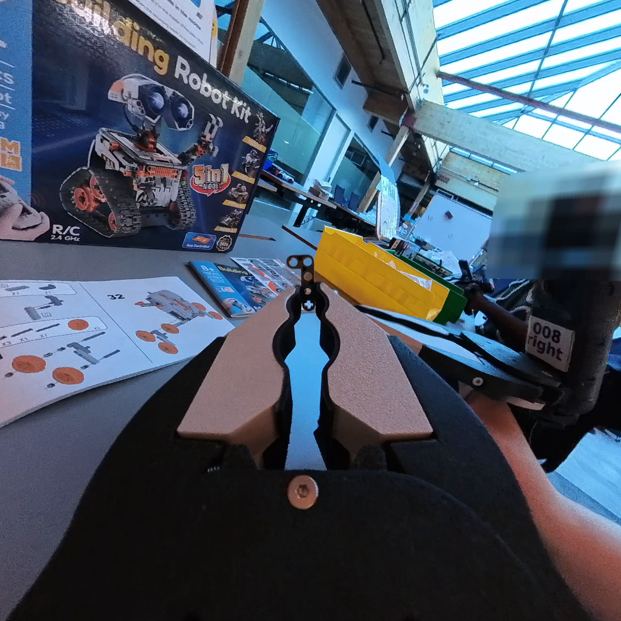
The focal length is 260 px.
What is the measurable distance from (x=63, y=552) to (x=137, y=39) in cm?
35.0

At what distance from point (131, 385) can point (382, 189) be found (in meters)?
1.36

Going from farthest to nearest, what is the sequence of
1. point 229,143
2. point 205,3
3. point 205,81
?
point 205,3, point 229,143, point 205,81

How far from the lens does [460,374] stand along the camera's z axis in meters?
0.16

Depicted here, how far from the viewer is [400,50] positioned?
13.930 feet

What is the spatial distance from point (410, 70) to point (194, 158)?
6.34 m

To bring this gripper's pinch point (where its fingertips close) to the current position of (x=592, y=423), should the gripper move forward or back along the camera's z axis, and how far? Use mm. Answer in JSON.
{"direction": "forward", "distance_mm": 750}

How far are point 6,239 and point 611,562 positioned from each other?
53.2cm

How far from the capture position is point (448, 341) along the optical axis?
0.607ft

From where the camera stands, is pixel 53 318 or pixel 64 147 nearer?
pixel 53 318

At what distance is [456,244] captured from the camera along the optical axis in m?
3.53

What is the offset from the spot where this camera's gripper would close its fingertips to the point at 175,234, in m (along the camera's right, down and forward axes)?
(-0.189, -0.092, 0.212)

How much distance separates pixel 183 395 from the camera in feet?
0.24

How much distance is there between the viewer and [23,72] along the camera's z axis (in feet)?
0.64

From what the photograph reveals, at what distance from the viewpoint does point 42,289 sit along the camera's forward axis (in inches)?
8.19

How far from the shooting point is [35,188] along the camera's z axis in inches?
9.27

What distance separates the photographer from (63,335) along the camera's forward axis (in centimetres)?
18.3

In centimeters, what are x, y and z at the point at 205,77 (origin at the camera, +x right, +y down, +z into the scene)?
(-11.3, -25.2, 28.1)

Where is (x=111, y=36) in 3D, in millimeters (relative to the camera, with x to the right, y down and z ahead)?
(-165, -227, 216)

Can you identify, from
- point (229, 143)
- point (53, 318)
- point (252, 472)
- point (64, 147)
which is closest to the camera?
point (252, 472)

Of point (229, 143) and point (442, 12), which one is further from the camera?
point (442, 12)

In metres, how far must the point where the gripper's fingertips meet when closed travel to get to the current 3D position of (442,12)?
6.87

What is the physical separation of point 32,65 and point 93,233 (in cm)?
14.1

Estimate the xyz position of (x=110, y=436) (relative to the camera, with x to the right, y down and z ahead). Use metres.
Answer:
(-0.116, 0.073, 0.151)

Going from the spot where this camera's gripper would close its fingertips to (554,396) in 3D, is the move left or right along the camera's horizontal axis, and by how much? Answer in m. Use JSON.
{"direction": "right", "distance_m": 0.154}

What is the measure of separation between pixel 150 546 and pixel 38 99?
1.066 ft

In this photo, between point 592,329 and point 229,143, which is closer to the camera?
point 592,329
